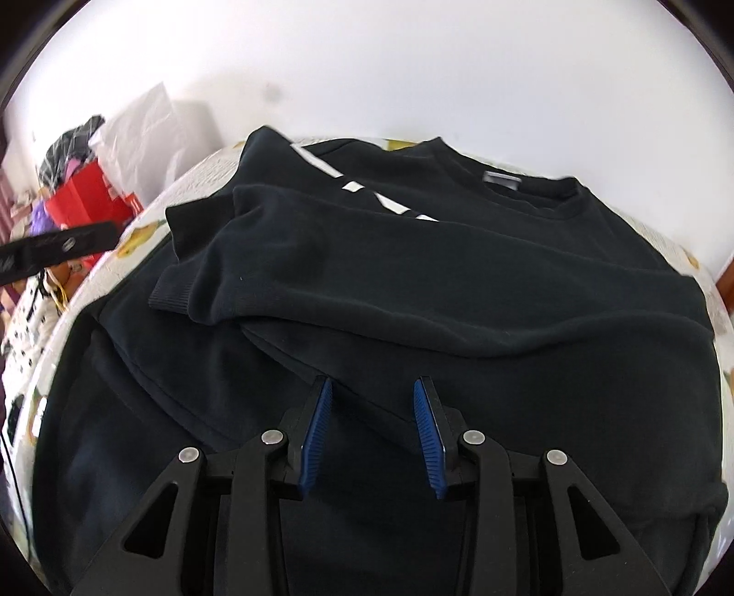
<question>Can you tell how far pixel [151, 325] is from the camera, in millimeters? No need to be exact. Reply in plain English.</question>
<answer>The camera sees pixel [151, 325] at a depth of 162 millimetres.</answer>
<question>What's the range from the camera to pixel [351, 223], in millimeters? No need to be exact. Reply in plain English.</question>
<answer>The range from the camera to pixel [351, 223] is 202 millimetres.</answer>
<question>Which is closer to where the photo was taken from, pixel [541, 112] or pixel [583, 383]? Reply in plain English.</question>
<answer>Between pixel [583, 383] and pixel [541, 112], the nearer to the camera turns out to be pixel [583, 383].</answer>
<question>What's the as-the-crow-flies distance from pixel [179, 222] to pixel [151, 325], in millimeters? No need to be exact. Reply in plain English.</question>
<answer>A straight line from pixel [179, 222] to pixel [151, 325] would be 90 millimetres long.</answer>
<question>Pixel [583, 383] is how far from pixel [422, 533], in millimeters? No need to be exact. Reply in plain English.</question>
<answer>distance from pixel [422, 533] to pixel [583, 383] is roughly 125 millimetres</answer>
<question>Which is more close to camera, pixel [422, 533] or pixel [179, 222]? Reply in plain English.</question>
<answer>Of pixel [422, 533] and pixel [179, 222], nearest the camera position is pixel [422, 533].</answer>
